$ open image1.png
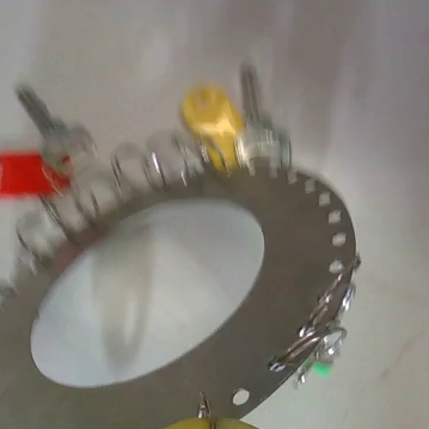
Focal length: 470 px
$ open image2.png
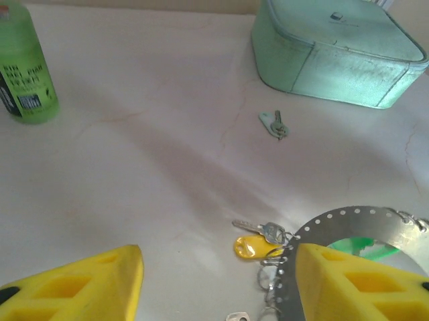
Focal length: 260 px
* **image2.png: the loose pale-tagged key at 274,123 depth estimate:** 14.3 in
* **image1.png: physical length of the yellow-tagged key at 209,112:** 1.4 in
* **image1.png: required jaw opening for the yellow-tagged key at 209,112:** 0.9 in
